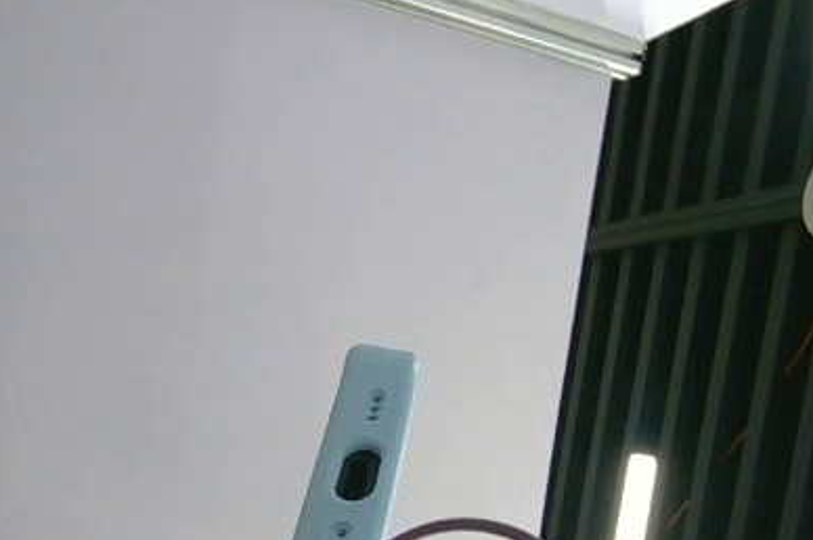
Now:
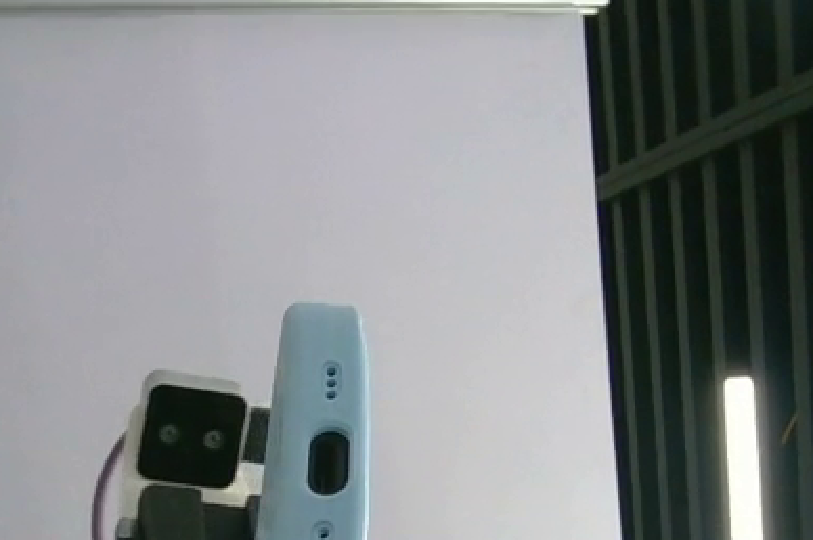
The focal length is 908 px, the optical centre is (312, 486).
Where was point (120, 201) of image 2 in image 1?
[134, 134]
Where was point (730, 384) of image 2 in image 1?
[635, 459]
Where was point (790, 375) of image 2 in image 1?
[692, 464]
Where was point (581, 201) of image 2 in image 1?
[571, 254]
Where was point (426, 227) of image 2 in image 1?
[424, 240]
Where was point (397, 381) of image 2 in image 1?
hidden
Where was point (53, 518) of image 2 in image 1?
out of view
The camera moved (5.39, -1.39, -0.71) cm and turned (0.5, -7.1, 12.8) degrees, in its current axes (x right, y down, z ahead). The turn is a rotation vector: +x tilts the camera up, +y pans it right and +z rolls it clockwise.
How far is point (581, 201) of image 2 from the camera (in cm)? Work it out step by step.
Match in image 1: (571, 254)
Lens distortion: small
Corrected for the turn = (571, 254) rotated by (-0.5, 7.1, -12.8) degrees = (635, 187)
Shift in x = 635 - 581 = 54 px
Pixels from centre = 635 - 312 = 323 px
Depth = (focal length * move right - pixels from centre * move ahead) / shift = (908 * 5.39 - 323 * (-0.71)) / 54 = (4894.12 - (-229.33)) / 54 = 5123.45 / 54 = 94.9 cm
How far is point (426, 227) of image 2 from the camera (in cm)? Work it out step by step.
Match in image 1: (424, 240)
Lens distortion: small
Corrected for the turn = (424, 240) rotated by (-0.5, 7.1, -12.8) degrees = (481, 212)
Shift in x = 481 - 426 = 55 px
Pixels from centre = 481 - 312 = 169 px
Depth = (focal length * move right - pixels from centre * move ahead) / shift = (908 * 5.39 - 169 * (-0.71)) / 55 = (4894.12 - (-119.99)) / 55 = 5014.11 / 55 = 91.2 cm
